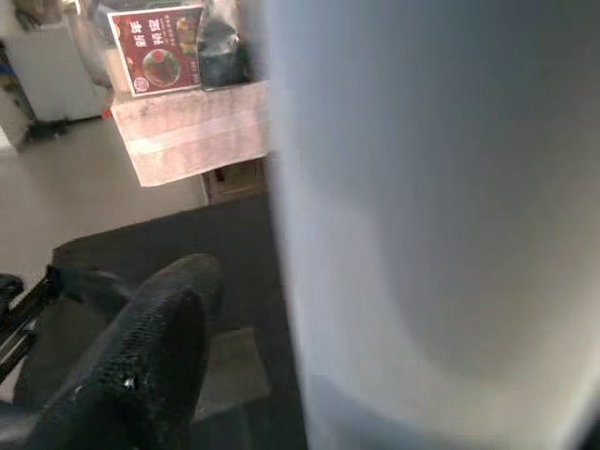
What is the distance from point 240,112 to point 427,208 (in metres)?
0.768

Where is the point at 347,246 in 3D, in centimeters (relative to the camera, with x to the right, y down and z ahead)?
(0.6, 0.3, 5.3)

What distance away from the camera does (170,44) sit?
2.261 feet

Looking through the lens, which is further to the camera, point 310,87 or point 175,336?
point 175,336

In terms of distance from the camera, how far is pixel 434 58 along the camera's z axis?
0.039 metres

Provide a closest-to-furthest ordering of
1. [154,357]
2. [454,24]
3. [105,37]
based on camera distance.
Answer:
[454,24] < [154,357] < [105,37]

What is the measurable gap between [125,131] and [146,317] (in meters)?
0.756

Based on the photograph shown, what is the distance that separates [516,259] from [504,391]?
0.079ft

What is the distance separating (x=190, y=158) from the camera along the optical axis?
785 millimetres

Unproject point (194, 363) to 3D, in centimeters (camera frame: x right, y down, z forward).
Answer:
(-2.1, 2.8, 7.4)

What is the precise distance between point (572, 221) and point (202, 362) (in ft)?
0.223

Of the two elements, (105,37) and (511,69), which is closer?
(511,69)

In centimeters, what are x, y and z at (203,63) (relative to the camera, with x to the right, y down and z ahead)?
(-18.1, -29.6, 71.1)

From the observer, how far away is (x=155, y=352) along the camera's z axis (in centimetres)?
6.4

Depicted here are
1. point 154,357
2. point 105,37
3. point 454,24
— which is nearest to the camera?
point 454,24

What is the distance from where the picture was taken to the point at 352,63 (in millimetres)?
42

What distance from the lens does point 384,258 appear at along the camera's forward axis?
5.2 centimetres

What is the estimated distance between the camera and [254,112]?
77.7 cm

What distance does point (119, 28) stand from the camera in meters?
0.656

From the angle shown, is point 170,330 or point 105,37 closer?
point 170,330

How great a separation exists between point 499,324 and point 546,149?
2.6cm

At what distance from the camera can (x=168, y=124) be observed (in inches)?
29.31
